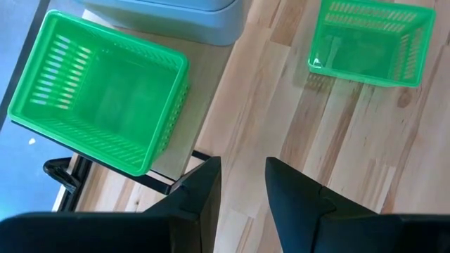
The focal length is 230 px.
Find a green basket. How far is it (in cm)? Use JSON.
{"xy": [99, 98], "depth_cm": 27.0}
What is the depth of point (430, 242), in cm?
3.6
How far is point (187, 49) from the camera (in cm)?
26.2
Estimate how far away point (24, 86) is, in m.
0.224
